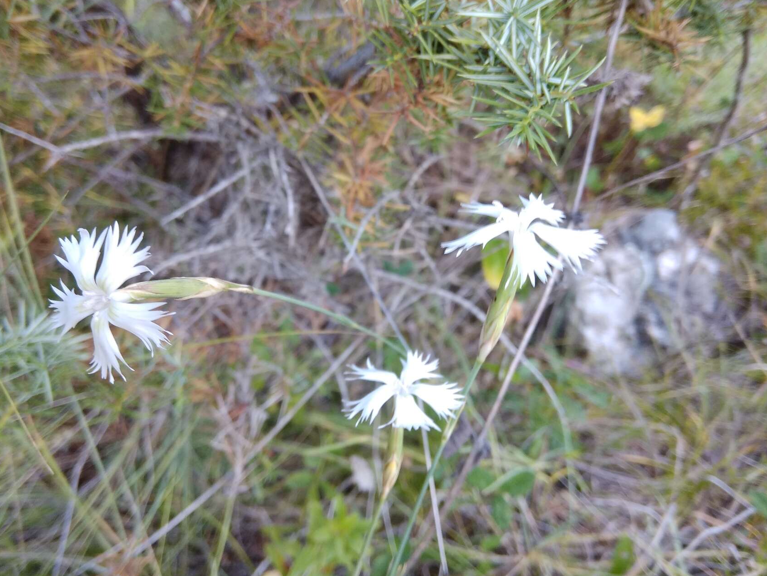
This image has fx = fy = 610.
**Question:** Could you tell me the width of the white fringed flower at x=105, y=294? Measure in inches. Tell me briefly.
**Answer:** About 1 in across.

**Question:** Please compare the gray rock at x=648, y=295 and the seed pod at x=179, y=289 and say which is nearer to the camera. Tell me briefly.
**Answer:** That would be the seed pod.

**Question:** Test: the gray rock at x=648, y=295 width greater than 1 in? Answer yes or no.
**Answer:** yes

